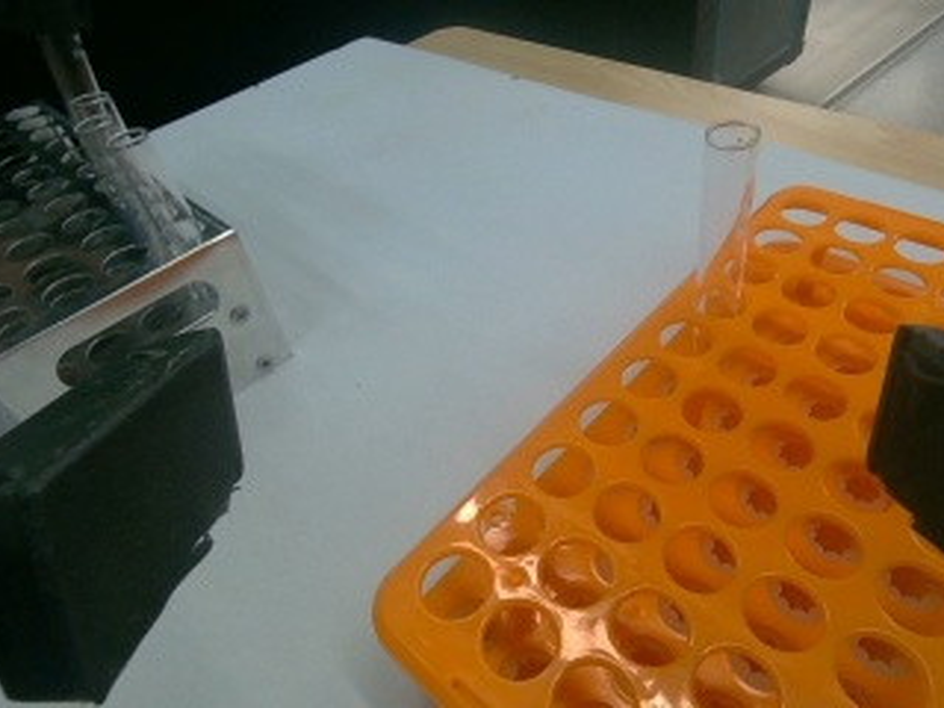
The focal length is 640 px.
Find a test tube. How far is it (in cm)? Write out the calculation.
Position in the image: (730, 151)
Opposite edges: (699, 215), (749, 220)
Size in the image = √((749 − 699)² + (220 − 215)²) = 50 px
Physical size ≈ 1.5 cm
Distance from the camera = focal length × physical size ÷ size in the image = 640 × 1.5 ÷ 50 = 19.2 cm
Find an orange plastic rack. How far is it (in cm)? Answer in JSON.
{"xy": [682, 561], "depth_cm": 16.6}
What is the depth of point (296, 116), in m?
0.502
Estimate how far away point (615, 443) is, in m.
0.194
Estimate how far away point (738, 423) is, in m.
0.194
